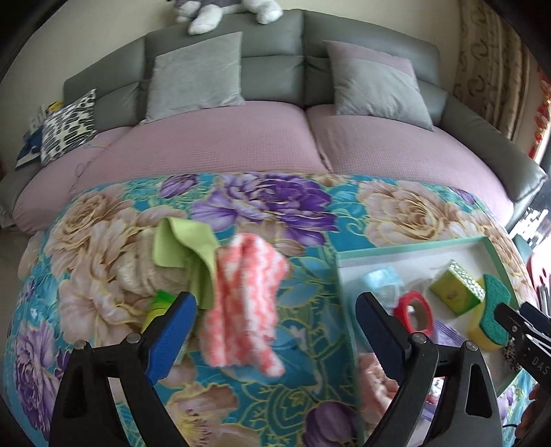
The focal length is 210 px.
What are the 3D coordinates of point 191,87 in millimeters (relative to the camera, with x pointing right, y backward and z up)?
(-294, -573, 531)

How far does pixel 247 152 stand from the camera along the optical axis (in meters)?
0.410

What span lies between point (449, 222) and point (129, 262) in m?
0.480

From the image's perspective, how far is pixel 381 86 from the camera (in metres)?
0.527

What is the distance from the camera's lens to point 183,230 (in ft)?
0.625

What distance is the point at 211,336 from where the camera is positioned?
0.157 metres

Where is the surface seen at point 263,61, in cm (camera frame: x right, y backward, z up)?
(-4.5, -64.6, 72.4)

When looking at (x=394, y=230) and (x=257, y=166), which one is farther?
(x=257, y=166)

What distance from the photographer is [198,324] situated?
179 mm

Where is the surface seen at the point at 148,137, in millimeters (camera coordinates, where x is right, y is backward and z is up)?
(-378, -500, 298)

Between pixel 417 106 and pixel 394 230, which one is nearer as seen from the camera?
pixel 394 230

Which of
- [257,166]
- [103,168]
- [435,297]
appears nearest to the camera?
[435,297]

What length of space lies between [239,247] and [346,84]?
2.296 ft

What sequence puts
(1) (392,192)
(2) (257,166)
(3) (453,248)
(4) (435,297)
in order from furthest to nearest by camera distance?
(2) (257,166) > (1) (392,192) > (3) (453,248) > (4) (435,297)

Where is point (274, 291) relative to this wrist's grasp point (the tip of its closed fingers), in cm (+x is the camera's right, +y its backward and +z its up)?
(0.0, -6.8, -1.8)

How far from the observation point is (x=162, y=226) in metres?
0.191

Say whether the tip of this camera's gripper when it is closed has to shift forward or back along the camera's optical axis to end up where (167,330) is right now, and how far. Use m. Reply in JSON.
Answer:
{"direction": "back", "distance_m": 0.053}

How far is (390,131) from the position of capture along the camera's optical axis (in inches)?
19.75

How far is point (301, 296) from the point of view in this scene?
0.211 meters

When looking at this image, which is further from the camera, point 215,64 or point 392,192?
point 215,64

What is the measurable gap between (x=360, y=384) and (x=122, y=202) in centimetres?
42.8

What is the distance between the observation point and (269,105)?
0.648 metres

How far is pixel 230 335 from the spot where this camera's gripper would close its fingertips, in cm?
6.9

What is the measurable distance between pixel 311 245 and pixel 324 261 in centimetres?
2.6

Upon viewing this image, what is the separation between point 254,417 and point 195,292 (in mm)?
128

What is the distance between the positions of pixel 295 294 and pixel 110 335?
225mm

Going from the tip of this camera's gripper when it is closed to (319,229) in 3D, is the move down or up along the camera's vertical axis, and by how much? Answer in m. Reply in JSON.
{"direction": "up", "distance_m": 0.044}
